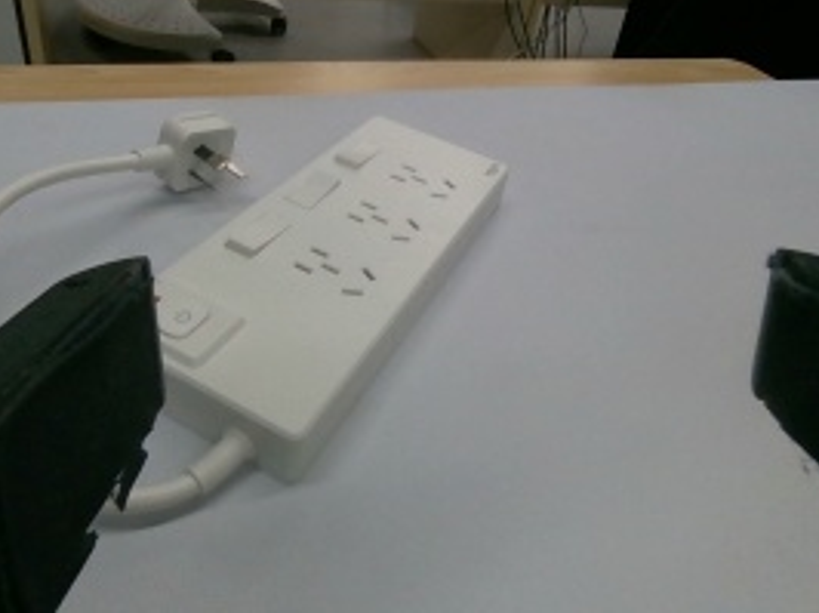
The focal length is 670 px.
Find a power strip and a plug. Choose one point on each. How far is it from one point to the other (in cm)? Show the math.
Power strip: pixel (290, 300), depth ≈ 25.7 cm
Plug: pixel (198, 133), depth ≈ 32.0 cm
Offset across the image ≈ 9.2 cm
Depth offset = 32.0 - 25.7 = 6.3 cm
Distance = √(offset across the image² + depth offset²) = √(9.2² + 6.3²) = 11.2 cm
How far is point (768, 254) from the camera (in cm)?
38.7
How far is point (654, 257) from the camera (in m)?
0.367
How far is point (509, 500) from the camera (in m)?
0.232
